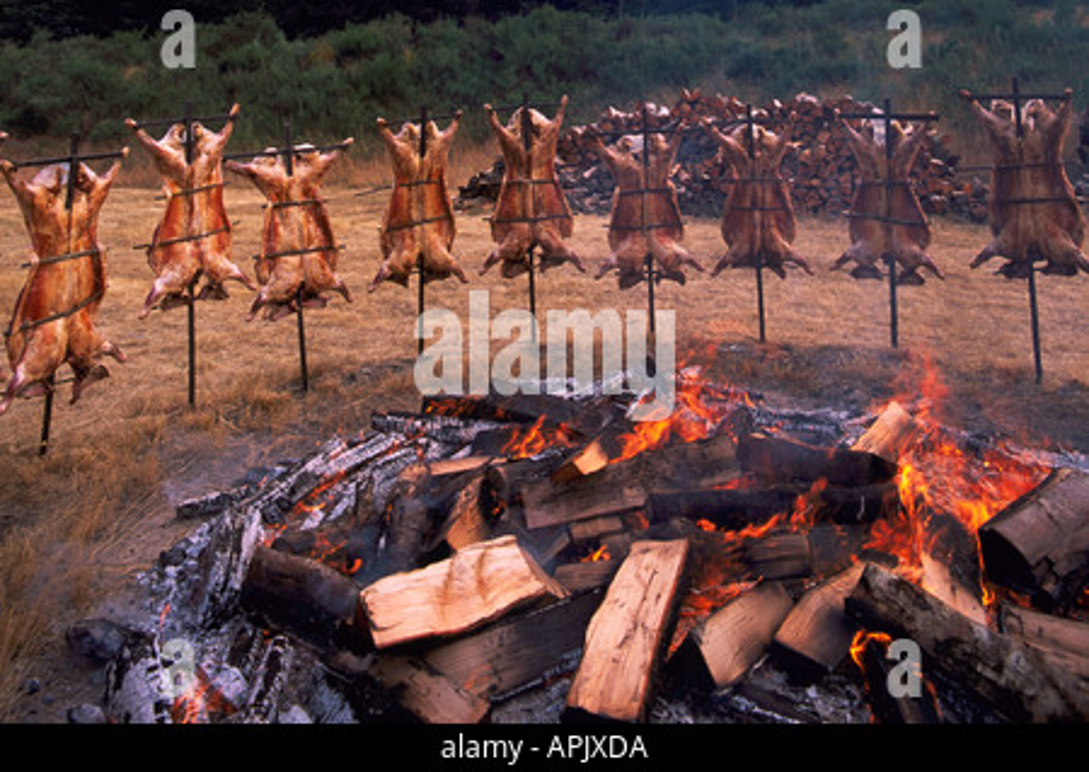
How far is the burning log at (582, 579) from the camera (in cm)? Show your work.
Edges: (553, 576), (618, 566)
Actual size: about 28.2 cm
Size in the image = sqrt((618 - 553)^2 + (576 - 566)^2) = 66 px
Focal length: about 840 px
Depth = focal length * actual size / size in the image = 840 * 28.2 / 66 = 358.9 cm
